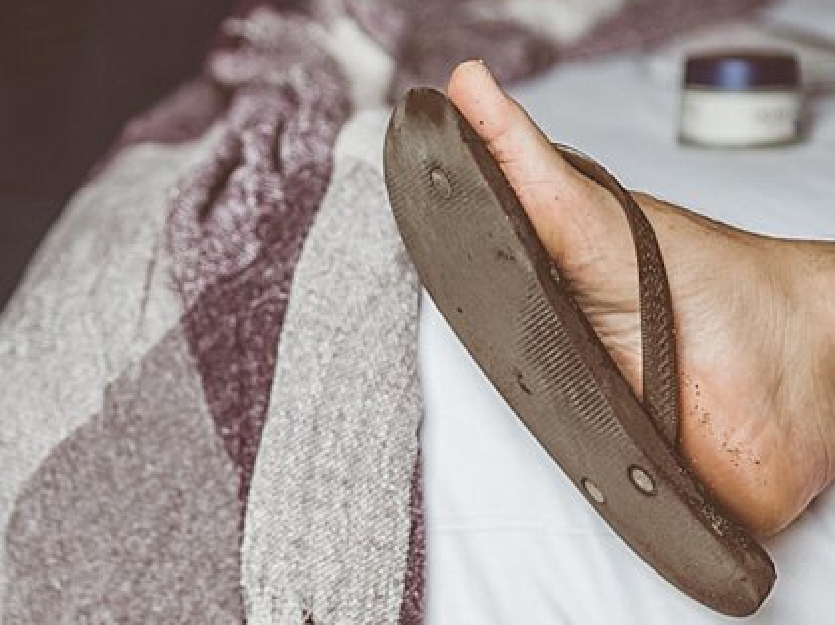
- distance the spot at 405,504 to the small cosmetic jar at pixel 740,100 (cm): 35
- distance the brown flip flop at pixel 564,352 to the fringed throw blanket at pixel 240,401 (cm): 19
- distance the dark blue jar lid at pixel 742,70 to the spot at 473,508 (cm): 35
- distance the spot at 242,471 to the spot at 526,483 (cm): 14
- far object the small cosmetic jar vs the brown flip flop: small cosmetic jar
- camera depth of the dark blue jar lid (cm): 151
